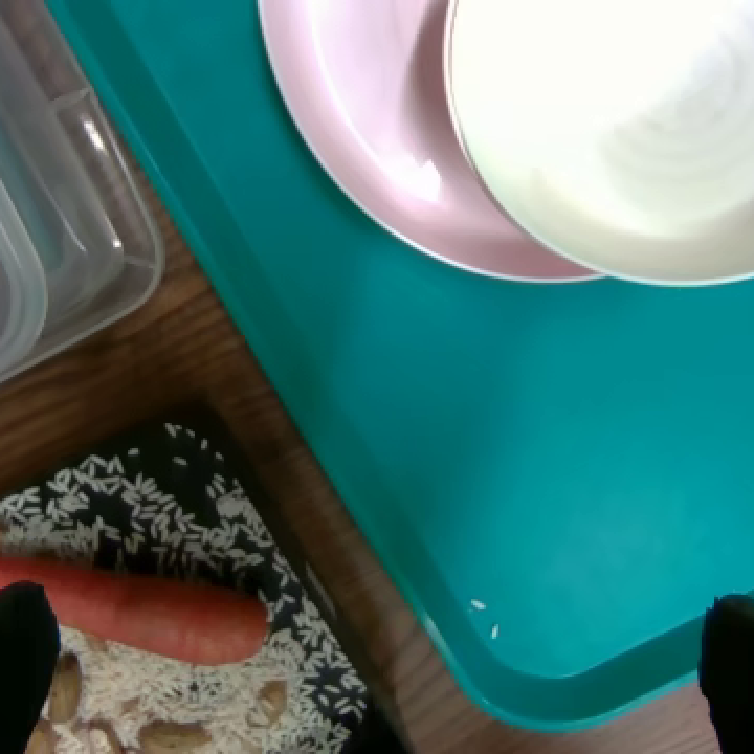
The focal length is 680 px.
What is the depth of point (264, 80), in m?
0.226
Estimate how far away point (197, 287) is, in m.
0.245
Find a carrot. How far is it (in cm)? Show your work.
Pixel: (191, 621)
Edge pixels: (83, 629), (93, 570)
Span in the image = √((93 - 83)² + (629 - 570)²) = 60 px
Actual span ≈ 2.1 cm
Depth = focal length · actual span / span in the image = 680 · 2.1 / 60 = 23.8 cm
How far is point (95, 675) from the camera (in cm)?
27.5
